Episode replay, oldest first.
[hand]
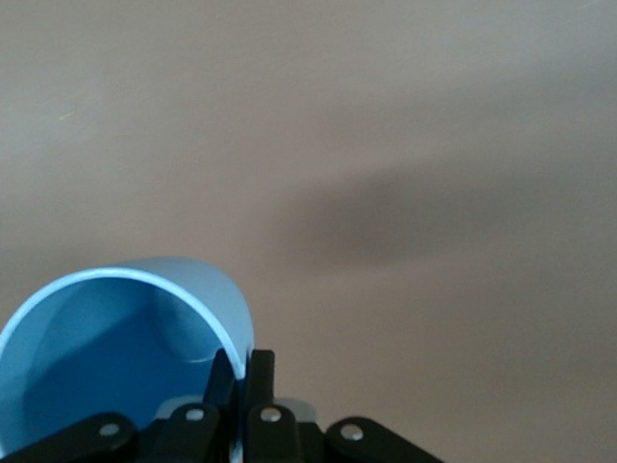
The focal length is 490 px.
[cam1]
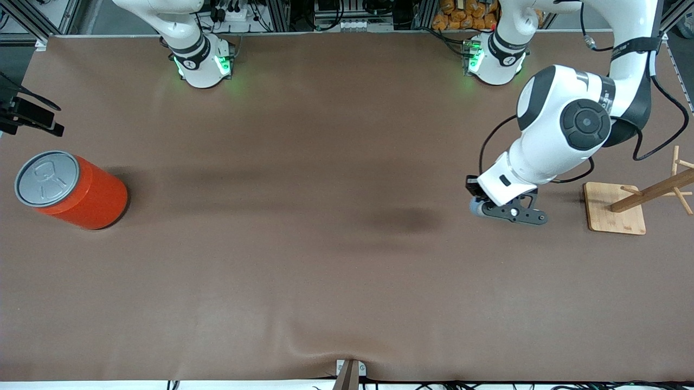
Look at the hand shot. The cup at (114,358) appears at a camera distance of 7.7 inches.
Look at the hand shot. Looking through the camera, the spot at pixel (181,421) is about 4.6 inches away.
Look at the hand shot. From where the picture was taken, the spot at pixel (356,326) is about 17.5 inches away.
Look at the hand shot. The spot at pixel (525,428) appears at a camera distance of 19.2 inches.
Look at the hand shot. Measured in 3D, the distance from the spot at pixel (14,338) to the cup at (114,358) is 2.3 inches.
